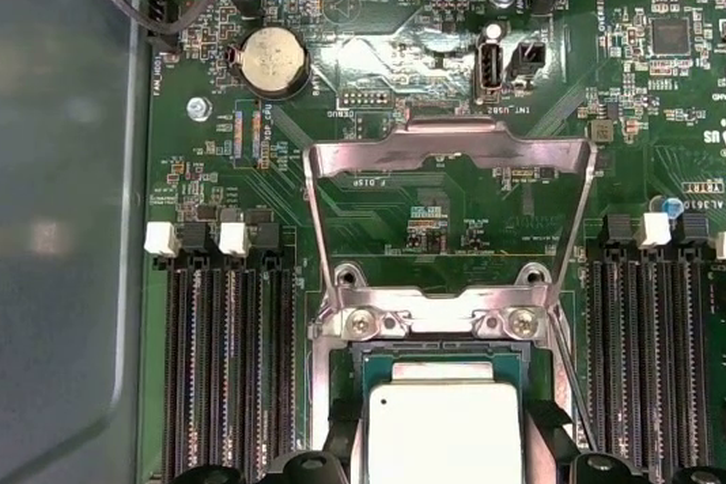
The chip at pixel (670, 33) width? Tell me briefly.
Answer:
My estimate is 0.4 inches.
